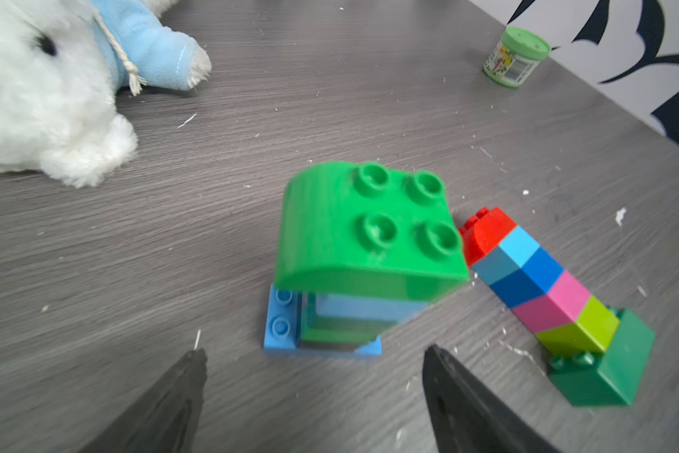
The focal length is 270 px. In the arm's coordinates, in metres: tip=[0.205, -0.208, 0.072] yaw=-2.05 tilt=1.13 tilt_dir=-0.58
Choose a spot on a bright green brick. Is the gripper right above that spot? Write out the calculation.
Bright green brick: pixel (369, 235)
Going straight down, the gripper lands at: (288, 388)
Gap right in the image ≈ 0.002 m
Gap up in the image ≈ 0.016 m
Image right, in the arm's axes = (cos(yaw), sin(yaw)) = (cos(-2.05), sin(-2.05)) = (-0.461, -0.887)
Image up, in the arm's axes = (-sin(yaw), cos(yaw)) = (0.887, -0.461)
Move = gap right × image right + gap up × image up = 0.002 × (-0.461, -0.887) + 0.016 × (0.887, -0.461) = (0.013, -0.009) m
New position = tip + move = (0.205, -0.208) + (0.013, -0.009) = (0.218, -0.217) m
Length of the move = √(0.013² + (-0.009)²) = 0.016 m
Lined up (within 0.02 m)? 0.016 < 0.02, so yes
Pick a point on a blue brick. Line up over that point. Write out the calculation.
Blue brick: pixel (529, 283)
Going straight down, the gripper lands at: (288, 388)
Gap right in the image ≈ 0.153 m
Gap up in the image ≈ 0.054 m
Image right, in the arm's axes = (cos(yaw), sin(yaw)) = (cos(-2.05), sin(-2.05)) = (-0.461, -0.887)
Image up, in the arm's axes = (-sin(yaw), cos(yaw)) = (0.887, -0.461)
Move = gap right × image right + gap up × image up = 0.153 × (-0.461, -0.887) + 0.054 × (0.887, -0.461) = (-0.023, -0.161) m
New position = tip + move = (0.205, -0.208) + (-0.023, -0.161) = (0.182, -0.369) m
Length of the move = √((-0.023)² + (-0.161)²) = 0.163 m
Lined up before the move (within 0.02 m)? 0.163 ≥ 0.02, so no
